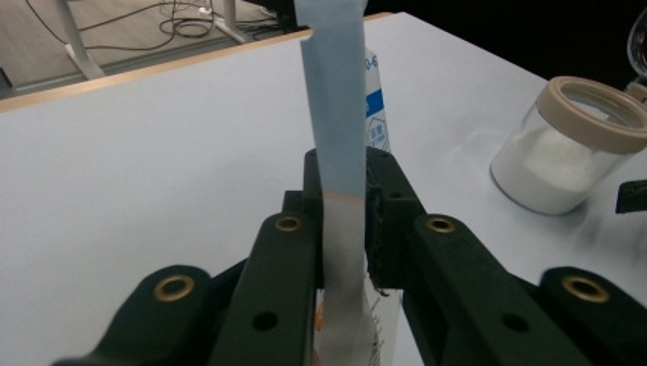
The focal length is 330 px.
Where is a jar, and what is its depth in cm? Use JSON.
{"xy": [580, 133], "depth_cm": 23.6}
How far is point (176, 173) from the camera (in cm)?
26.0
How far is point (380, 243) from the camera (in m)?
0.083
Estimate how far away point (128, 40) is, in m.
1.675
